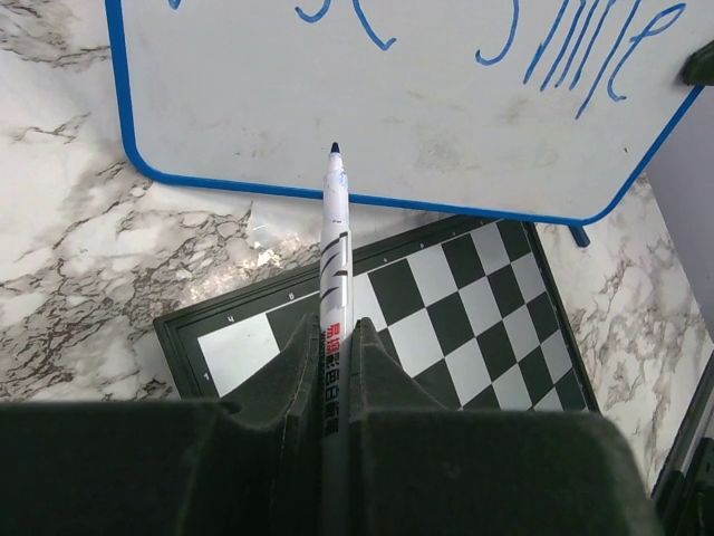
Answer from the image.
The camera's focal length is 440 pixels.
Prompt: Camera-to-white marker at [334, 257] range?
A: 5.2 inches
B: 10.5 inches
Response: A

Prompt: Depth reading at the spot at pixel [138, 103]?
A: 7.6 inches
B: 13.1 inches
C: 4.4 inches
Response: A

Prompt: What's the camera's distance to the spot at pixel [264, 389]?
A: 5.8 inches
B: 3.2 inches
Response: B

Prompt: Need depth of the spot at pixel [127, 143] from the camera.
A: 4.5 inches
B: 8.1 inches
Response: B

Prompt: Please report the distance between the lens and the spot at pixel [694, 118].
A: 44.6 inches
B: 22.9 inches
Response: B

